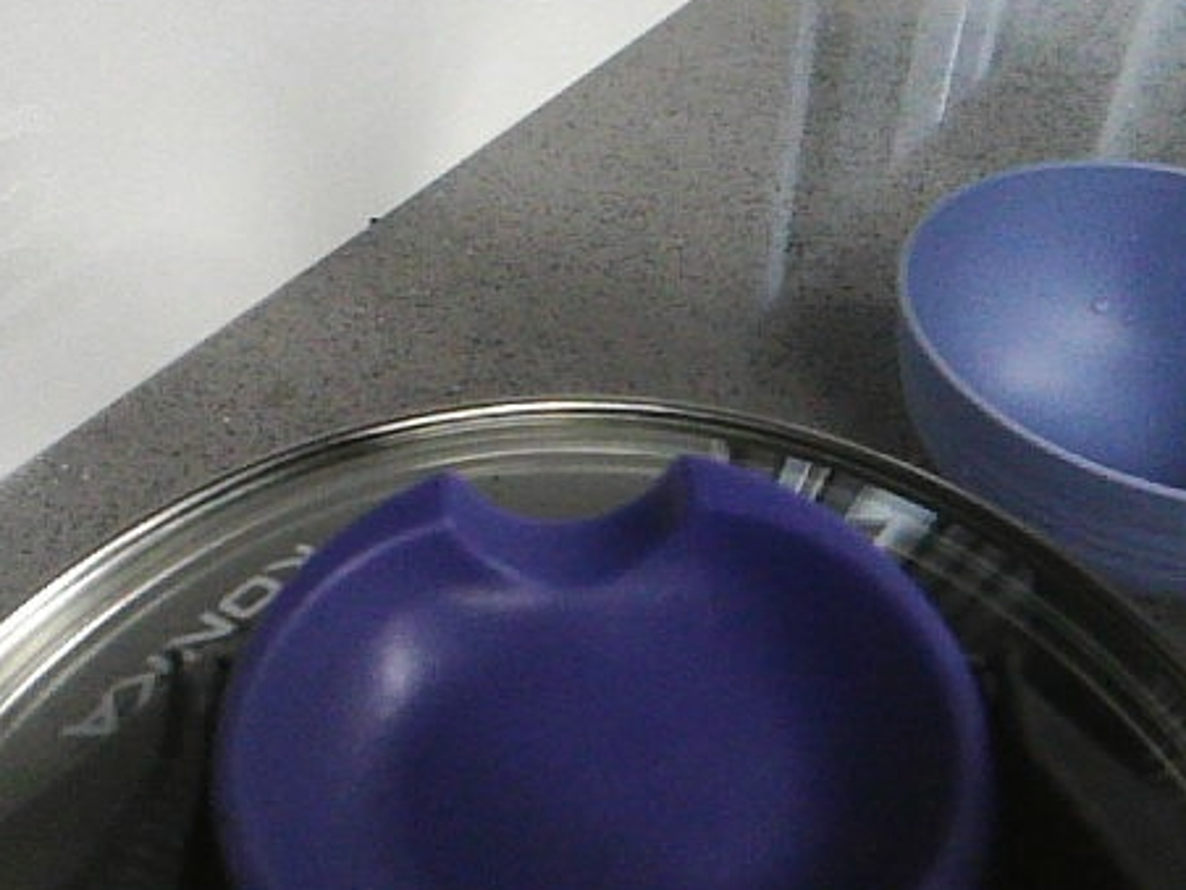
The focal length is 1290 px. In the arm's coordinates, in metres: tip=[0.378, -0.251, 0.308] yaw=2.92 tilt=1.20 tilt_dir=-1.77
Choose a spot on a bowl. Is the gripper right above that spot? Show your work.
Bowl: at (1184, 371)
Where the gripper would land: (600, 738)
Error right in the image ≈ 0.179 m
Error up in the image ≈ 0.237 m
Image right, in the arm's axes = (cos(yaw), sin(yaw)) = (cos(2.92), sin(2.92)) = (-0.976, 0.220)
Image up, in the arm's axes = (-sin(yaw), cos(yaw)) = (-0.220, -0.976)
Move = error right × image right + error up × image up = 0.179 × (-0.976, 0.220) + 0.237 × (-0.220, -0.976) = (-0.227, -0.192) m
Goal = tip + move = (0.378, -0.251) + (-0.227, -0.192) = (0.151, -0.443) m
Distance to move = √((-0.227)² + (-0.192)²) = 0.297 m
Lined up (within 0.02 m)? 0.297 ≥ 0.02, so no
